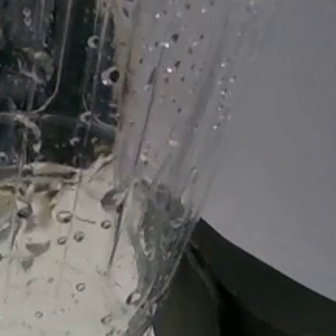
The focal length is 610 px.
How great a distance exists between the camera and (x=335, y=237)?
0.564 m

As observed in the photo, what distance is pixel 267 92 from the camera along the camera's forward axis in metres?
0.575

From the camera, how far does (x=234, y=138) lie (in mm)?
611

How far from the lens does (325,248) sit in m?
0.572
